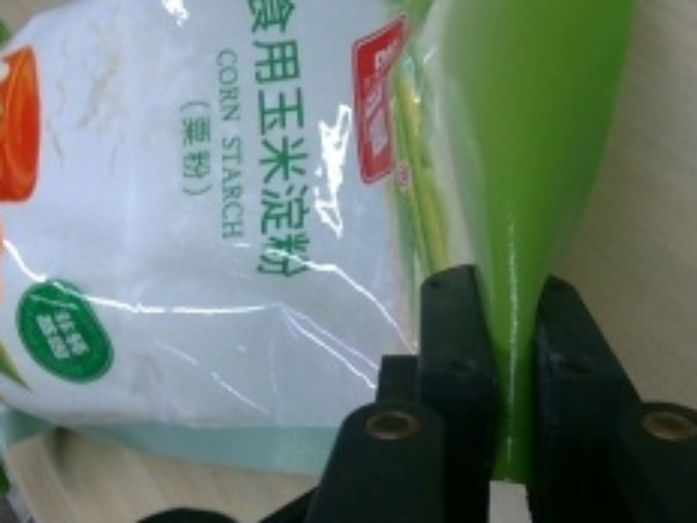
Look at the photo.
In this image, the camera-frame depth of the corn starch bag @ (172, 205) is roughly 14.6 cm.
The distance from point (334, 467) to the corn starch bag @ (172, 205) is 9.5 cm.
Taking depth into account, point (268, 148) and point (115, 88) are 4.7 cm apart.
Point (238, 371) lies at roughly 14.1 cm from the camera.
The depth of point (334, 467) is 6.4 cm.
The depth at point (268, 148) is 13.8 cm.
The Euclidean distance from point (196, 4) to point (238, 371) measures 8.2 cm.
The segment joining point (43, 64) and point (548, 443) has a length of 15.9 cm.
